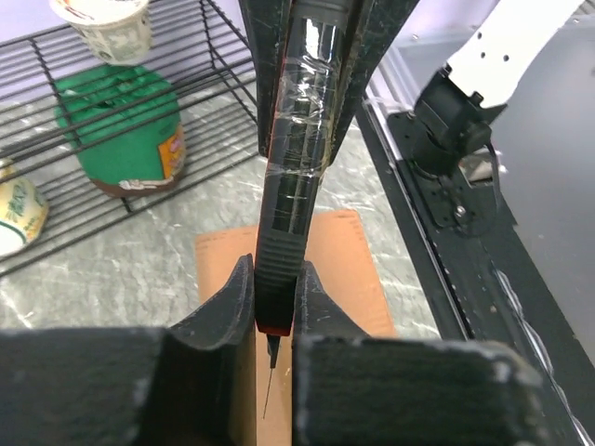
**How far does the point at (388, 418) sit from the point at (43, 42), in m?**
I'd say 0.623 m.

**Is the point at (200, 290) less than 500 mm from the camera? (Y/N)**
Y

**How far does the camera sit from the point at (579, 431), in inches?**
Somewhere near 14.6 in.

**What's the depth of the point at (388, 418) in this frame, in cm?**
Roughly 3.0 cm.

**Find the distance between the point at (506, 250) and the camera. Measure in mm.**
Approximately 462 mm.

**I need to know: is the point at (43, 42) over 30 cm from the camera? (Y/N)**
Y

